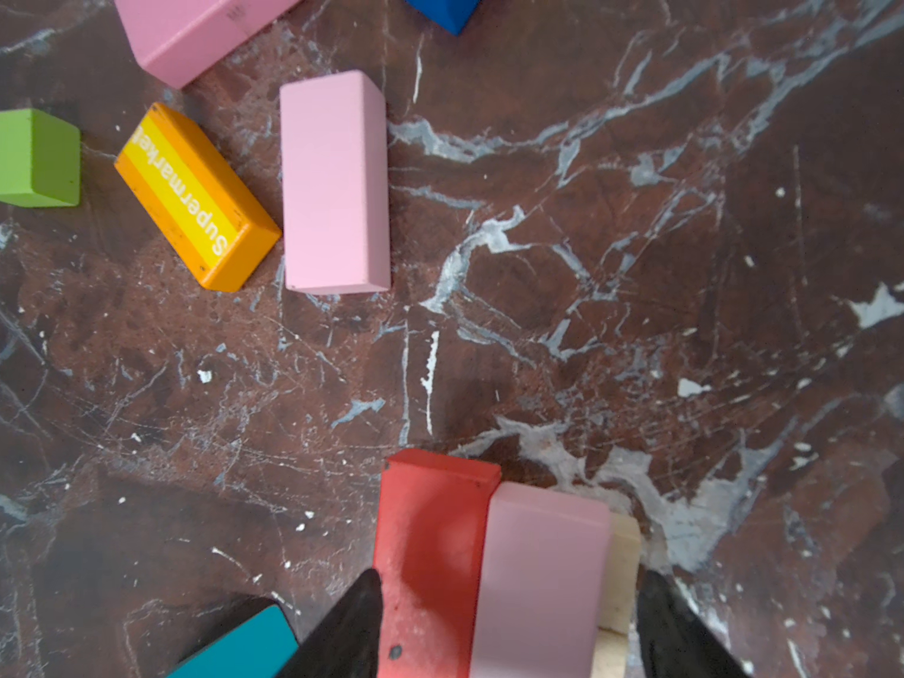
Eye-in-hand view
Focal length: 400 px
Measure the straight-line distance from the orange block located at (213,221) to the red block located at (438,491). Approx. 114 mm.
For my lab report, what is the width of the orange block located at (213,221)? Approx. 31 mm.
I'm trying to tell which is farther from the camera, the pale pink block located at (549,530) or the orange block located at (213,221). The orange block.
Please report the distance between the lens and the red block located at (438,491). Approx. 102 mm.
